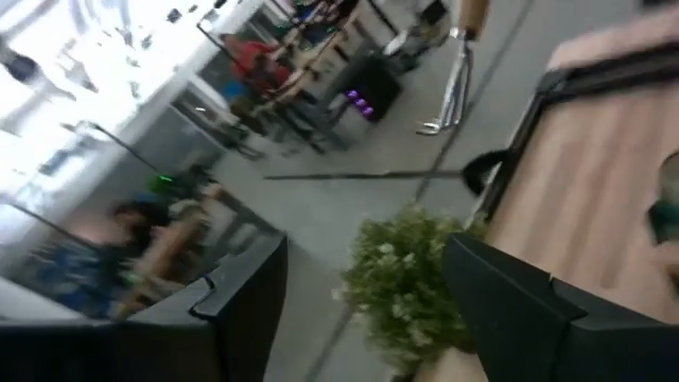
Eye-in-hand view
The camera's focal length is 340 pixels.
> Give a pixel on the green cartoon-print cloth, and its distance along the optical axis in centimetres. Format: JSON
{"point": null, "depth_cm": null}
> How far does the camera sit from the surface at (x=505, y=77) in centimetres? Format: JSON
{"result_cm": 256}
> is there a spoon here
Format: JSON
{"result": false}
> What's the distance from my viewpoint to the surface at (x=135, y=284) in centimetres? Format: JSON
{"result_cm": 274}
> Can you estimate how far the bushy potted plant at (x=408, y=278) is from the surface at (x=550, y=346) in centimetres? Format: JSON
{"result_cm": 28}
